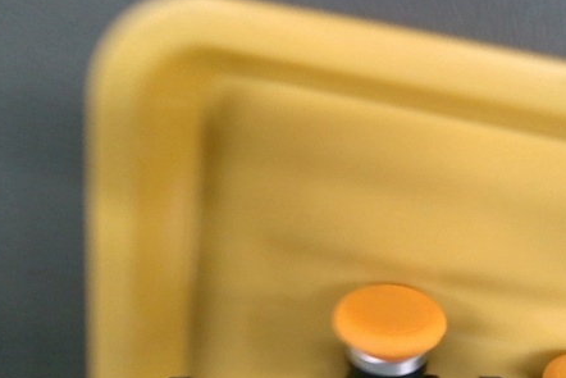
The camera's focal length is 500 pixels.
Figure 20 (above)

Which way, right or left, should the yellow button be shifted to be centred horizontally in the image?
Left.
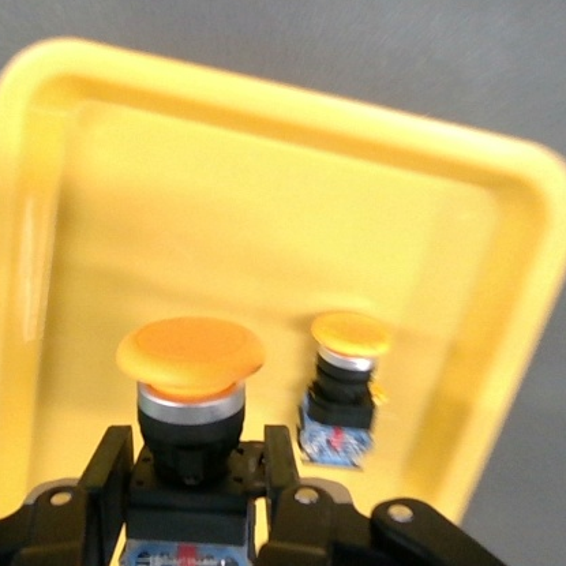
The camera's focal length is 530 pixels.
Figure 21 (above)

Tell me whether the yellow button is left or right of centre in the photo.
Left.
